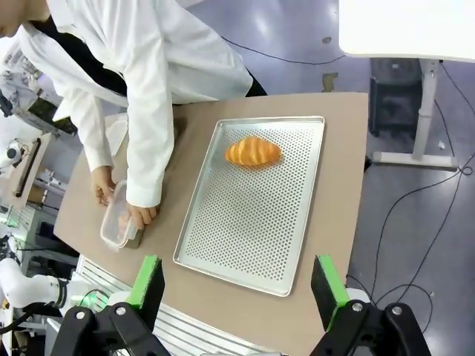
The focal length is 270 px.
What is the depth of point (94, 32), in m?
0.505
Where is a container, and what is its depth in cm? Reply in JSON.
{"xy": [113, 233], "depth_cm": 76.1}
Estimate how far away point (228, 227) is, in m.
0.615
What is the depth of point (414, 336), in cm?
6.7
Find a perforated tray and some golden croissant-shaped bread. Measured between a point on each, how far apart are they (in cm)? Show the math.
Perforated tray: pixel (243, 230), depth ≈ 59.3 cm
Golden croissant-shaped bread: pixel (253, 151), depth ≈ 61.0 cm
Difference across the image ≈ 17.8 cm
Depth difference = 61.0 - 59.3 = 1.7 cm
Straight-line distance = √(difference across the image² + depth difference²) = √(17.8² + 1.7²) = 17.9 cm
